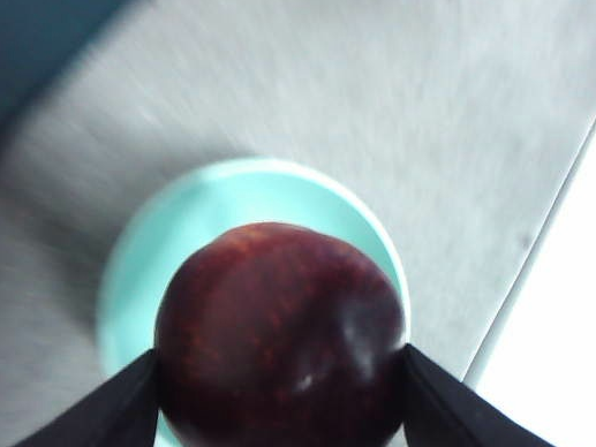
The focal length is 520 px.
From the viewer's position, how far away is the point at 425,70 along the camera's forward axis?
314 mm

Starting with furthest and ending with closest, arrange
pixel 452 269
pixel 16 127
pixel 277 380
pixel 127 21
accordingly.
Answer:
1. pixel 452 269
2. pixel 127 21
3. pixel 16 127
4. pixel 277 380

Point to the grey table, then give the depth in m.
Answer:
(389, 84), 0.304 m

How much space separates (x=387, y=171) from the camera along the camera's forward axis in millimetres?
293

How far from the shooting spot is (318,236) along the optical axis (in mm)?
115

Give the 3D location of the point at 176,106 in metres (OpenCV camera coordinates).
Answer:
(-0.061, -0.059, 0.263)

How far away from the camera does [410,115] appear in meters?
0.304

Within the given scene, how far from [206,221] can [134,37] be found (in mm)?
105

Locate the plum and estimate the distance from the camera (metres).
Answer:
[283,354], 0.096 metres

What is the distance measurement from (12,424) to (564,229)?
310mm

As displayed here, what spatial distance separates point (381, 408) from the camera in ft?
0.336

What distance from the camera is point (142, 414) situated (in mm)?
101

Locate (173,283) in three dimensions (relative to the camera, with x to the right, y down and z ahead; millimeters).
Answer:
(-27, 13, 110)

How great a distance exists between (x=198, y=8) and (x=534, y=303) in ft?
0.814

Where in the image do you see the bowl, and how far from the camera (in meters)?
(136, 270), 0.206 meters

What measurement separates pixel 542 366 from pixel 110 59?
0.933 feet

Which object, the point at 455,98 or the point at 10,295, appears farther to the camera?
the point at 455,98

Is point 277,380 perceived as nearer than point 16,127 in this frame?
Yes

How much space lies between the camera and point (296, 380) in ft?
0.313

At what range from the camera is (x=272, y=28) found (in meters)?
0.289
